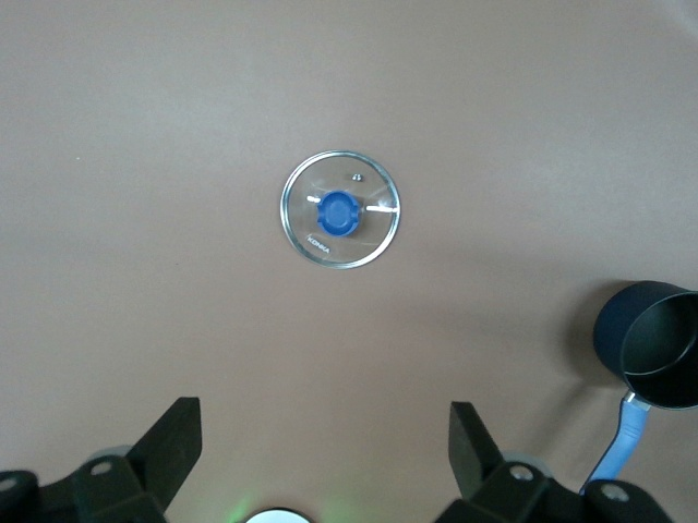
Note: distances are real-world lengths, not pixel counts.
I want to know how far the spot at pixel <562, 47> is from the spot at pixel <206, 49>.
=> 49.0 centimetres
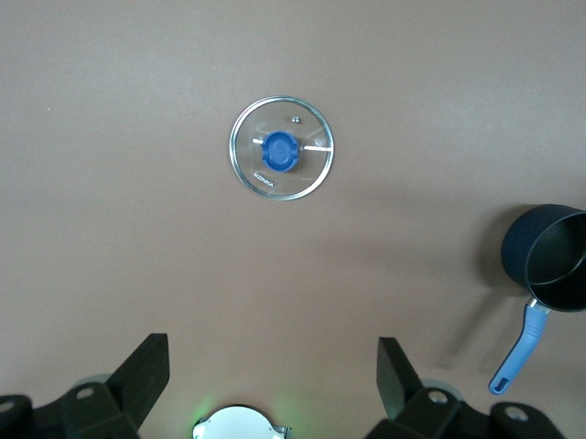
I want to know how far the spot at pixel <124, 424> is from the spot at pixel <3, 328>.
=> 81.1 centimetres
